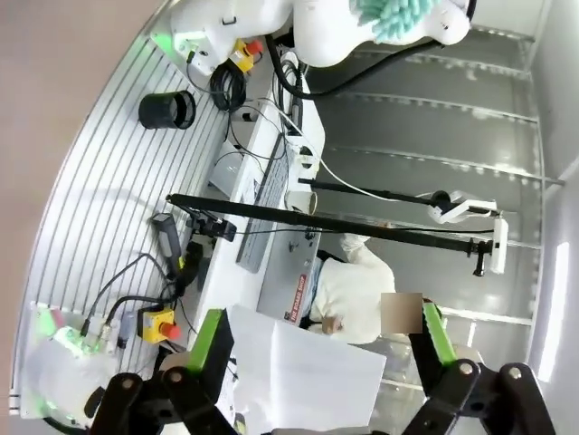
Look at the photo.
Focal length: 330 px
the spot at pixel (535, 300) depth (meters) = 2.16
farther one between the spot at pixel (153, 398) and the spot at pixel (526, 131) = spot at pixel (526, 131)
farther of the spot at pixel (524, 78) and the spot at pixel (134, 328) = spot at pixel (524, 78)
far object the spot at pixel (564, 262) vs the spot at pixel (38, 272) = spot at pixel (564, 262)
